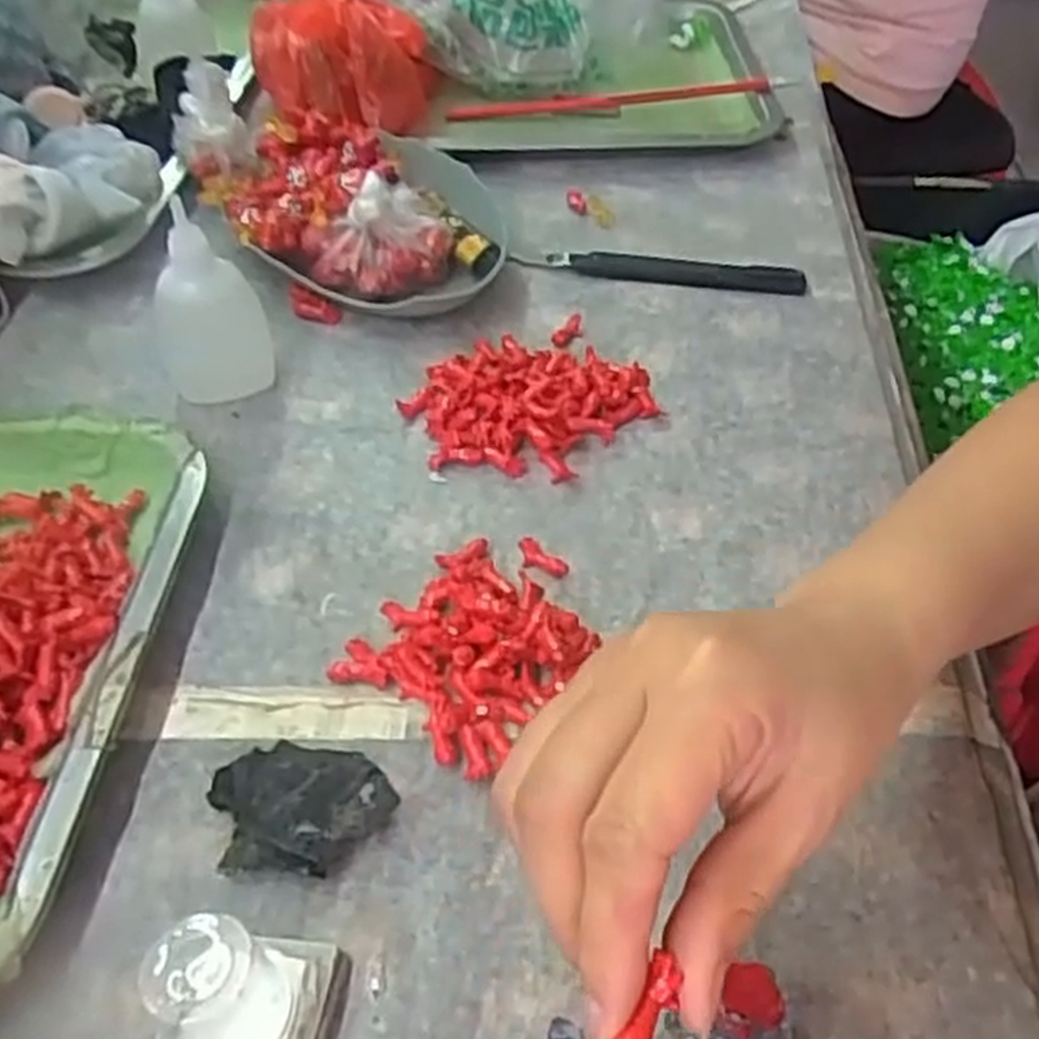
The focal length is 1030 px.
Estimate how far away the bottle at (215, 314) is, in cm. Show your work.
Edges: (178, 196), (225, 404)
Real span ≈ 9.4 cm
Apparent span = √((225 - 178)² + (404 - 196)²) = 213 px
Distance = focal length · real span / apparent span = 1030 · 9.4 / 213 = 45.5 cm
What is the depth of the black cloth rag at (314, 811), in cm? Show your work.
Edges: (207, 802), (398, 802)
Real span ≈ 6.2 cm
Apparent span = 398 - 207 = 191 px
Distance = focal length · real span / apparent span = 1030 · 6.2 / 191 = 33.4 cm
